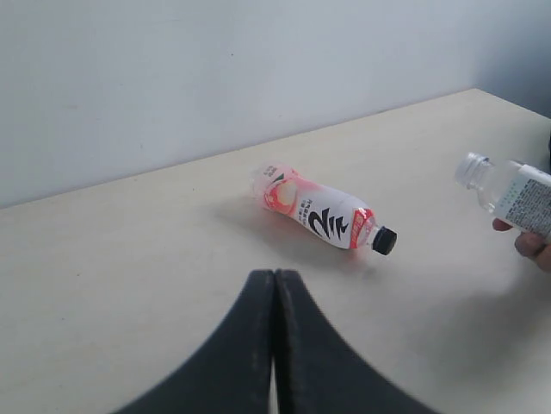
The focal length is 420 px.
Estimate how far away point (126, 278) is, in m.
0.487
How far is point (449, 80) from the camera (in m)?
0.931
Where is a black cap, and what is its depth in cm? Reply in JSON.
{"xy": [385, 237], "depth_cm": 49.9}
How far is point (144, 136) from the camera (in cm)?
63.7
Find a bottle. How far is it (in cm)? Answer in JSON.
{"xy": [331, 213], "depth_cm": 50.7}
